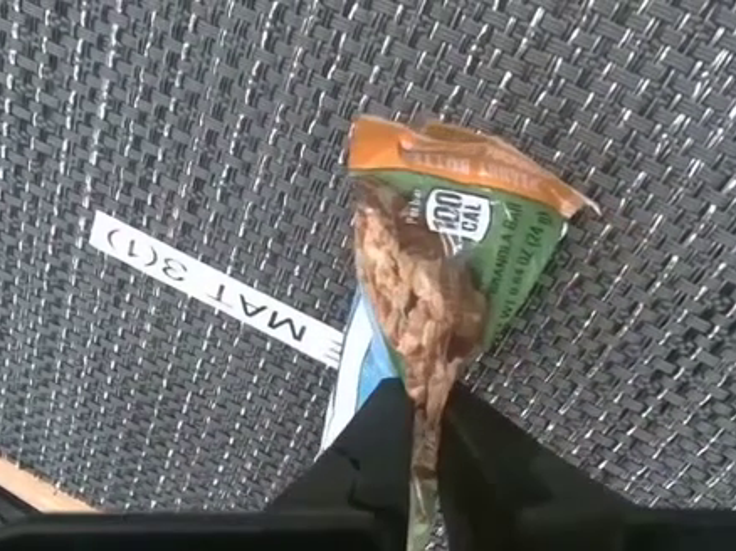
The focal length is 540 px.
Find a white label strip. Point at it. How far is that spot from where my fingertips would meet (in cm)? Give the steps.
Where the fingertips would meet: pixel (415, 398), depth ≈ 10.9 cm
White label strip: pixel (168, 266), depth ≈ 12.6 cm
Forward = object depth - fingertip depth = 12.6 - 10.9 = 1.7 cm
Right of the fingertips ≈ -5.6 cm
Down from the fingertips ≈ -2.8 cm
Distance = sqrt(forward^2 + right^2 + down^2) = sqrt(1.7^2 + (-5.6)^2 + (-2.8)^2) = 6.5 cm
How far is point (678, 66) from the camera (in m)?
0.090
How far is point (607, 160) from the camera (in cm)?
9.8
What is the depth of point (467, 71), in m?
0.097
